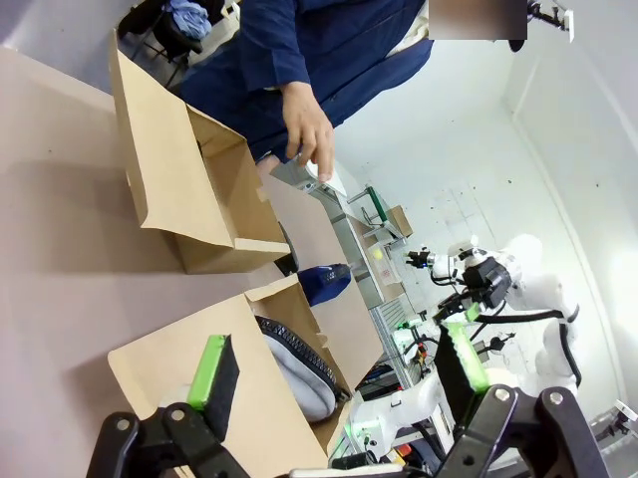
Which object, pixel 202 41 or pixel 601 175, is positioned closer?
pixel 202 41

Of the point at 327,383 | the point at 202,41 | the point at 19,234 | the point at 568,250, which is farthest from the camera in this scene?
the point at 568,250

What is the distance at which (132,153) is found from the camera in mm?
279

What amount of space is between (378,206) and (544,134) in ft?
6.66

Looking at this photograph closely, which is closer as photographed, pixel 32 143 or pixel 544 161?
pixel 32 143

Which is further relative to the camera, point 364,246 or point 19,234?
point 364,246

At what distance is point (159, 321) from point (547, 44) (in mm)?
3324

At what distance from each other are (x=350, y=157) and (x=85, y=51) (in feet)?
7.98

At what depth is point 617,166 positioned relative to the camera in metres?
2.09

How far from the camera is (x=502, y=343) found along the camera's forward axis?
2.43 metres

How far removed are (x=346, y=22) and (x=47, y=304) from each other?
0.68 m

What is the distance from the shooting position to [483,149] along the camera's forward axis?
3207 mm

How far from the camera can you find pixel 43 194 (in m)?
0.29

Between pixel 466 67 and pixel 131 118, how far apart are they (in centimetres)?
301.8

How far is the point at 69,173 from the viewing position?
1.105 ft

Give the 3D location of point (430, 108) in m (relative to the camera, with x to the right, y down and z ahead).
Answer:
(0.984, -1.209, 2.951)

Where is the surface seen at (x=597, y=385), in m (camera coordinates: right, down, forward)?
(2.639, 1.343, 2.502)

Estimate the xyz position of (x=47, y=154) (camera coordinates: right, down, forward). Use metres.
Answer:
(-0.302, -0.099, 0.312)

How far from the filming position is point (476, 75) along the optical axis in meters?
2.71

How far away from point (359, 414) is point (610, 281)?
2.95m

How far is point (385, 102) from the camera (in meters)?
2.74

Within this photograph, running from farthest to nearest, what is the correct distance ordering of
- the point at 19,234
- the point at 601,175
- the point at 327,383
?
1. the point at 601,175
2. the point at 327,383
3. the point at 19,234

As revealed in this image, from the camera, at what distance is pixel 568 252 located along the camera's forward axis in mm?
2818
